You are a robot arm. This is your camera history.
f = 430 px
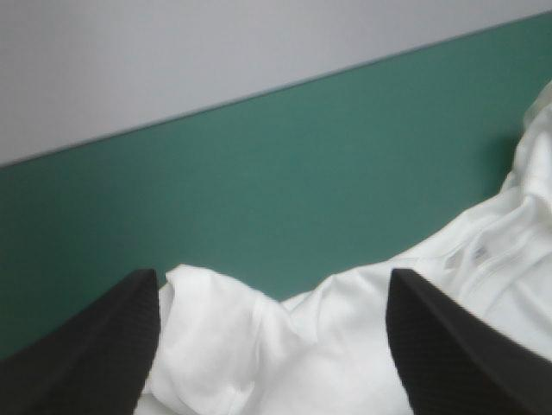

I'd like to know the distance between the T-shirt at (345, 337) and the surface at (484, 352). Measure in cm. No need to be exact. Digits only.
25

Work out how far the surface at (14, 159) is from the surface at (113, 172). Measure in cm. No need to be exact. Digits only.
8

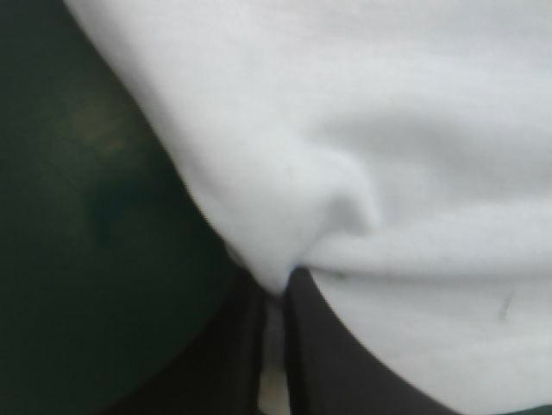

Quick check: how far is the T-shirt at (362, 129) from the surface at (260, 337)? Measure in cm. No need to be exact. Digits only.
5

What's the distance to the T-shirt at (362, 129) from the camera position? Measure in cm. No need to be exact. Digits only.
10

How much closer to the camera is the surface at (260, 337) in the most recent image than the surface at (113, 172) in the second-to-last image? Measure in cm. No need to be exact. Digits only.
26

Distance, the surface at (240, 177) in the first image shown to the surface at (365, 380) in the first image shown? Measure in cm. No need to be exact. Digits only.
18

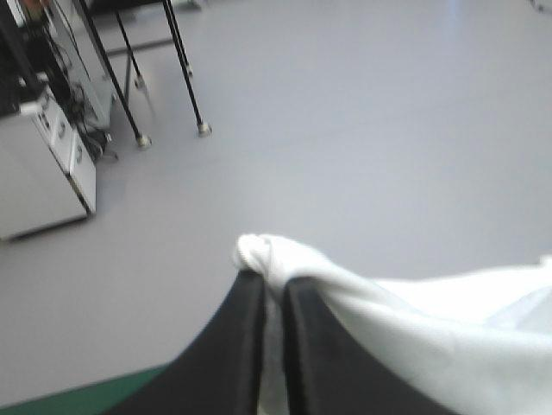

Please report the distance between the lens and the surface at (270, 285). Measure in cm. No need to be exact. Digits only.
11

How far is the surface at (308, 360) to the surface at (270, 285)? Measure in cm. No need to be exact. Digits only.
4

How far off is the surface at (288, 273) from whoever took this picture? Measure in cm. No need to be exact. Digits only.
11

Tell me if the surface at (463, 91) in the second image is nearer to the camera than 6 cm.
No.

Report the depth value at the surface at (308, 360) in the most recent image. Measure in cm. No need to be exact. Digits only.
7

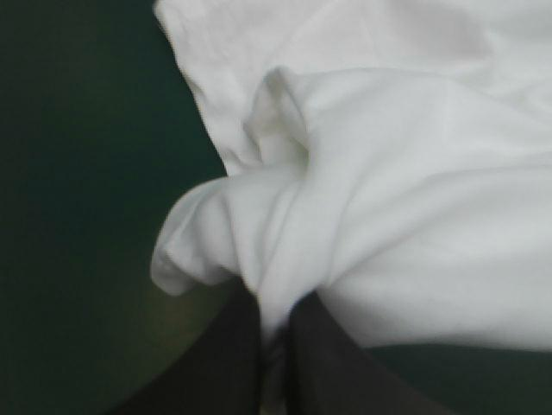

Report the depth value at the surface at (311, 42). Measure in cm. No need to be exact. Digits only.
27

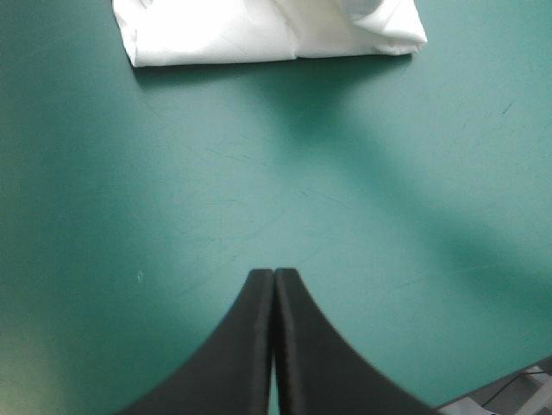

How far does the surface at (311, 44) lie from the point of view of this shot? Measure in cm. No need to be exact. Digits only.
41

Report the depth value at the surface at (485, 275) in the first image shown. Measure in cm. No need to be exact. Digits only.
35

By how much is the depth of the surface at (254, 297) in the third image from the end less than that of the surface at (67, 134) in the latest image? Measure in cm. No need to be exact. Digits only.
26

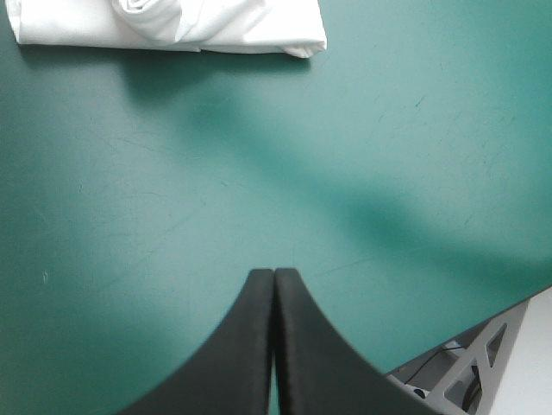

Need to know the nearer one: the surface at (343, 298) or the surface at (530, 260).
surface at (343, 298)

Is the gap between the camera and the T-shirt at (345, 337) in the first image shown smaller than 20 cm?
No.

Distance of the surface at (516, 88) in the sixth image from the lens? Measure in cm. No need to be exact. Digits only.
51

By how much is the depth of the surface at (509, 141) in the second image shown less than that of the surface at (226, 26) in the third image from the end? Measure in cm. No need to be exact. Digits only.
17

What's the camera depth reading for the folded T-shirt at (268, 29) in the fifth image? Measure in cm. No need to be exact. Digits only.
39

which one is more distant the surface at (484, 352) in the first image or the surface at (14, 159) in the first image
surface at (14, 159) in the first image

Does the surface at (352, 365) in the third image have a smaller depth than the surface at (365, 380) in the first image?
Yes.

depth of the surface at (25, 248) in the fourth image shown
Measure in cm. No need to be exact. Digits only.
30

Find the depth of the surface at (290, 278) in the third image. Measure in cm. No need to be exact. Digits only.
11

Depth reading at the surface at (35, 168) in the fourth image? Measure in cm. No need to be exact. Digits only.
30

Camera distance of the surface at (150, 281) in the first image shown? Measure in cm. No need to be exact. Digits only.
11

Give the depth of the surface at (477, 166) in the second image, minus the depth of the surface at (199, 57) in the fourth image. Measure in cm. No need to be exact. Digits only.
-17

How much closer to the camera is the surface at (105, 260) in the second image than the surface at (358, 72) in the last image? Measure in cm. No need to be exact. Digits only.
33

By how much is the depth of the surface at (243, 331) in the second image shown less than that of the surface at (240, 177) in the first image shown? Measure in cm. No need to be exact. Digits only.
29

